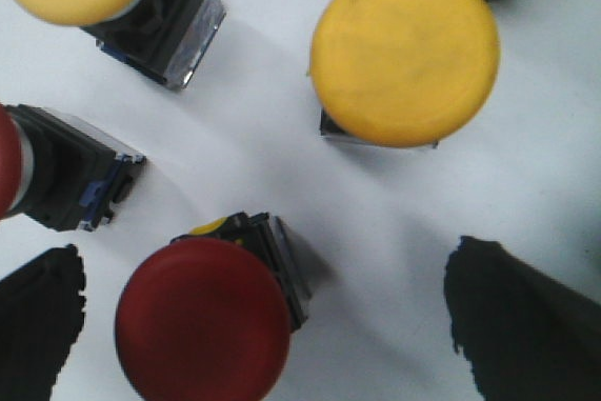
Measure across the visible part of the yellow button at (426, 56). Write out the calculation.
Physical size ≈ 3.8 cm
Edges: (311, 56), (499, 56)
Size in pixels = 499 − 311 = 188 px
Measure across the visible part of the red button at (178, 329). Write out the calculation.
Physical size ≈ 3.8 cm
Edges: (116, 329), (289, 329)
Size in pixels = 289 − 116 = 173 px
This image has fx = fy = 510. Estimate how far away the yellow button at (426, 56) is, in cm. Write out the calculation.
Distance = focal length × physical size / size in pixels = 510 × 3.8 / 188 = 10.3 cm
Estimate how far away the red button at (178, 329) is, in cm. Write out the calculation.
Distance = focal length × physical size / size in pixels = 510 × 3.8 / 173 = 11.2 cm
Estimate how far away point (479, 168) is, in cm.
17.3
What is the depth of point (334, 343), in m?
0.176
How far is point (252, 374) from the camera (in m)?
0.106
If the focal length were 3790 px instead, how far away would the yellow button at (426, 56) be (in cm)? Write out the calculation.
Distance = focal length × physical size / size in pixels = 3790 × 3.8 / 188 = 76.6 cm
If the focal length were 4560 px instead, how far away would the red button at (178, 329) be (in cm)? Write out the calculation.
Distance = focal length × physical size / size in pixels = 4560 × 3.8 / 173 = 100.2 cm
